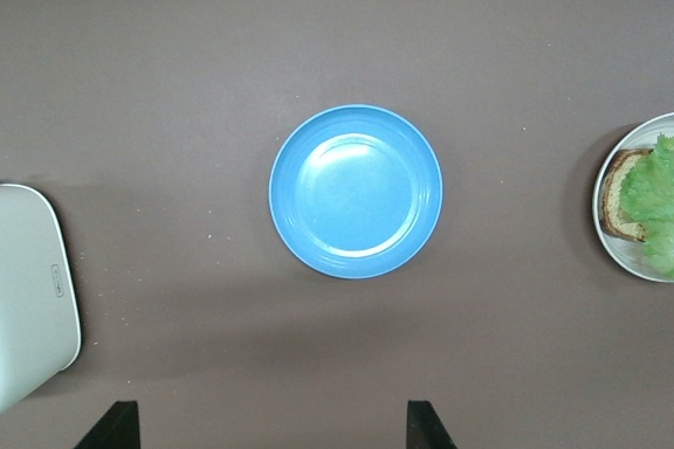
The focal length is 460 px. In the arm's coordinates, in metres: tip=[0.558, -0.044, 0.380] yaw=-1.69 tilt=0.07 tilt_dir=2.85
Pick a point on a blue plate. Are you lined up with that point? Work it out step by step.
Blue plate: pixel (355, 187)
Spot straight below the gripper: (298, 241)
Error right in the image ≈ 0.067 m
Error up in the image ≈ 0.061 m
Image right, in the arm's axes = (cos(yaw), sin(yaw)) = (cos(-1.69), sin(-1.69)) = (-0.119, -0.993)
Image up, in the arm's axes = (-sin(yaw), cos(yaw)) = (0.993, -0.119)
Move = error right × image right + error up × image up = 0.067 × (-0.119, -0.993) + 0.061 × (0.993, -0.119) = (0.053, -0.074) m
Target = tip + move = (0.558, -0.044) + (0.053, -0.074) = (0.611, -0.118) m
Length of the move = √(0.053² + (-0.074)²) = 0.091 m
Lined up (within 0.02 m)? 0.091 ≥ 0.02, so no
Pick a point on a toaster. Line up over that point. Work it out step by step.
Toaster: pixel (1, 312)
Spot straight below the gripper: (298, 241)
Error right in the image ≈ -0.271 m
Error up in the image ≈ -0.040 m
Image right, in the arm's axes = (cos(yaw), sin(yaw)) = (cos(-1.69), sin(-1.69)) = (-0.119, -0.993)
Image up, in the arm's axes = (-sin(yaw), cos(yaw)) = (0.993, -0.119)
Move = error right × image right + error up × image up = -0.271 × (-0.119, -0.993) + (-0.040) × (0.993, -0.119) = (-0.007, 0.274) m
Target = tip + move = (0.558, -0.044) + (-0.007, 0.274) = (0.551, 0.230) m
Length of the move = √((-0.007)² + 0.274²) = 0.274 m
Lined up before the move (within 0.02 m)? 0.274 ≥ 0.02, so no
